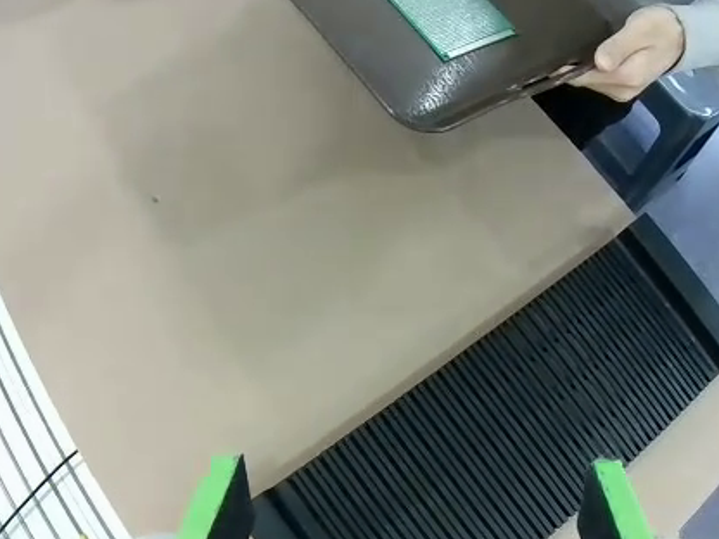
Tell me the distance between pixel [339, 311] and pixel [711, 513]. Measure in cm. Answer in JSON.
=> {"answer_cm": 130.6}
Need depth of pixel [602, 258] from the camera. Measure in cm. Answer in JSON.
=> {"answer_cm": 58.3}
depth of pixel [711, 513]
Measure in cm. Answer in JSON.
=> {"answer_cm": 130.7}
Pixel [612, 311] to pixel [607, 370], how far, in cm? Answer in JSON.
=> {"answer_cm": 5.9}
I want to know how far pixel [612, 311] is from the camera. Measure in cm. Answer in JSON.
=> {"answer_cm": 56.5}
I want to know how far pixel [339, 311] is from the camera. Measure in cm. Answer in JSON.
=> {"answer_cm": 56.9}
